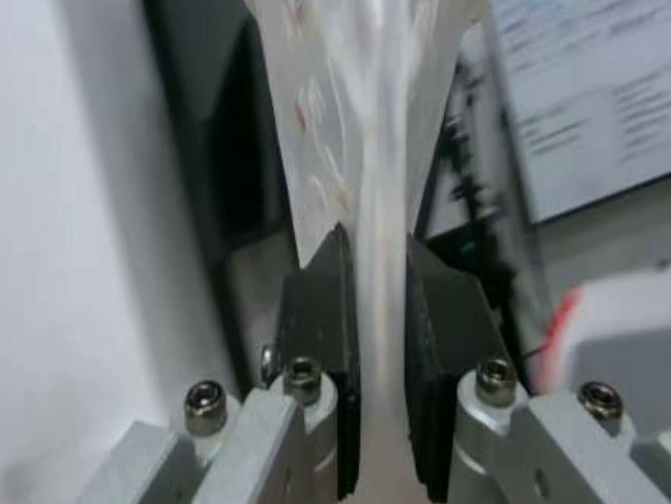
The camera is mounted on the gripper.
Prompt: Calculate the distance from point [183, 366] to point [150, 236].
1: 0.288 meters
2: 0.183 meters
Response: 2

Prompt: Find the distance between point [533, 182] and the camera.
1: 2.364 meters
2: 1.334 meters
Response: 1

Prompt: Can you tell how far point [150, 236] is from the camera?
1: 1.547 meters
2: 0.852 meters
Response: 2

